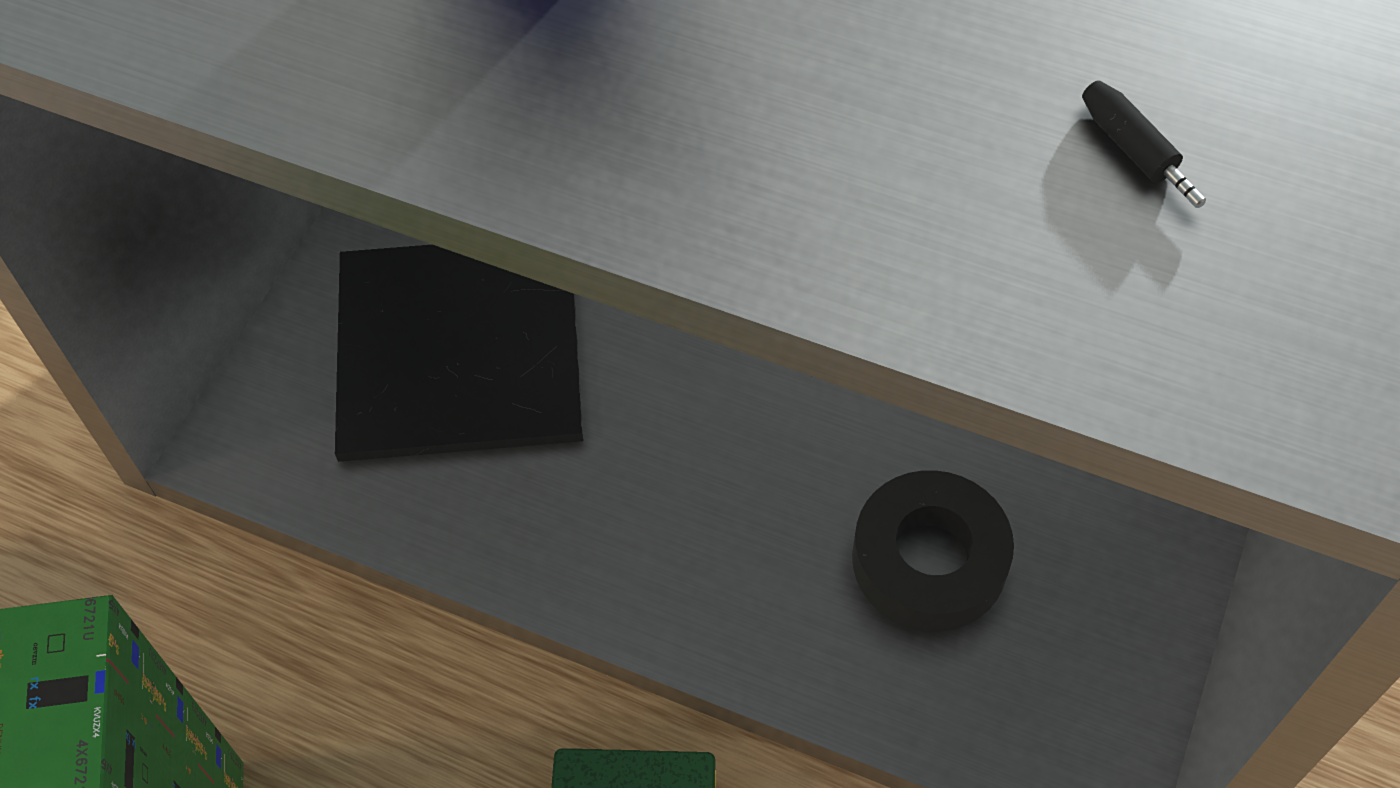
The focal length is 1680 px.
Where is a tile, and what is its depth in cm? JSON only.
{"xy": [450, 356], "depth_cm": 76.7}
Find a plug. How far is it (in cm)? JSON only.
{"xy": [1138, 138], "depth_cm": 44.7}
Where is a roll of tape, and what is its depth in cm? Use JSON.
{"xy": [949, 513], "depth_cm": 71.3}
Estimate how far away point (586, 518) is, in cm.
73.2
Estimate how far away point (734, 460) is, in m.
0.75
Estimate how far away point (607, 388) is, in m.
0.77
